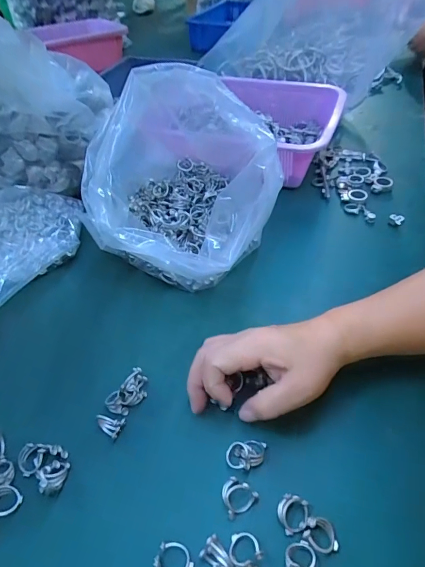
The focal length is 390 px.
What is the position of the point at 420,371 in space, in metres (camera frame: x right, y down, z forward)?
(0.180, 0.076, 0.333)

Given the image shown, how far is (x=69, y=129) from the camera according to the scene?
1.540 feet

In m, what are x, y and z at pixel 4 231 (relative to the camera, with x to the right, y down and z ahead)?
(-0.251, -0.062, 0.466)

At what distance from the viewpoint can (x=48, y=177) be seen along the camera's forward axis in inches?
20.03

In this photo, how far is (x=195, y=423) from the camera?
325 millimetres

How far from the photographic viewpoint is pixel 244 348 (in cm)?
30.0

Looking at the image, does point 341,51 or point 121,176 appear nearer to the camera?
point 121,176

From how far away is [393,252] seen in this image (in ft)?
1.519

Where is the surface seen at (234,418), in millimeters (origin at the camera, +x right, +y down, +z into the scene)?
(18, 113, 323)

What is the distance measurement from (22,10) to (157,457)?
119.0 centimetres

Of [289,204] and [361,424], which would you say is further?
[289,204]

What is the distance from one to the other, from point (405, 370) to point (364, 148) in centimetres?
40.7

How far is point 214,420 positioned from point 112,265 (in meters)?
0.232

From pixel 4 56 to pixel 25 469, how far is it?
377mm

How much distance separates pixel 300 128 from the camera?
627mm

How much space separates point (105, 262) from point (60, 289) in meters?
0.062

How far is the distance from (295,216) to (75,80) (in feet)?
1.137

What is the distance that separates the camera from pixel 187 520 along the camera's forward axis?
0.291m

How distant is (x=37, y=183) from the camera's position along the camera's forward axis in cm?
50.7

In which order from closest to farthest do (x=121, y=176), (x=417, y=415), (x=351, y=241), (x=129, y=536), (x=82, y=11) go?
(x=129, y=536), (x=417, y=415), (x=121, y=176), (x=351, y=241), (x=82, y=11)

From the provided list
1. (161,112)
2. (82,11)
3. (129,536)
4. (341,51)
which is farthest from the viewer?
(82,11)

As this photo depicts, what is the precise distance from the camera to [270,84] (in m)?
0.646

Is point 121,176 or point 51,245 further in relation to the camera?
point 51,245
